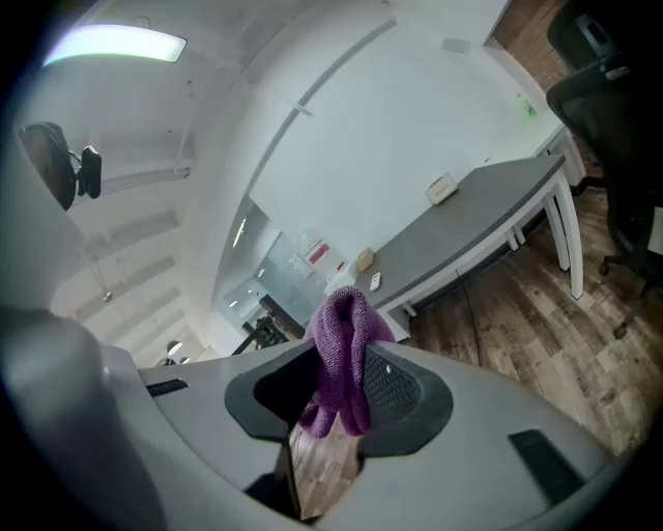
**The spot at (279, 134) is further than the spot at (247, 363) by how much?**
1.08m

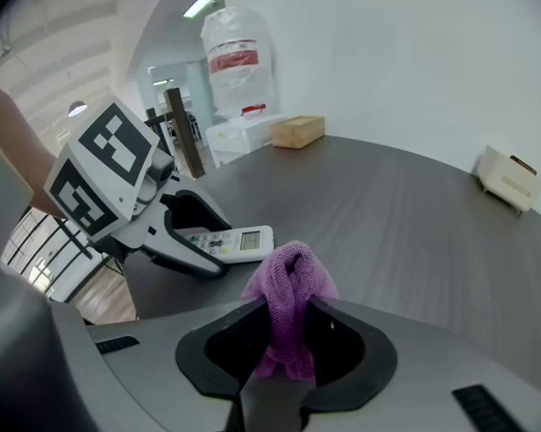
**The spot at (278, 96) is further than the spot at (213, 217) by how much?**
0.43m

